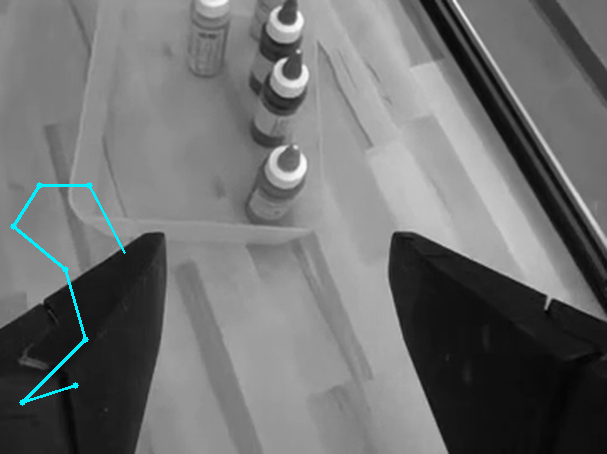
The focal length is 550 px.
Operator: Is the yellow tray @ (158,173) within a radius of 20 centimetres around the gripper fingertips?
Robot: No
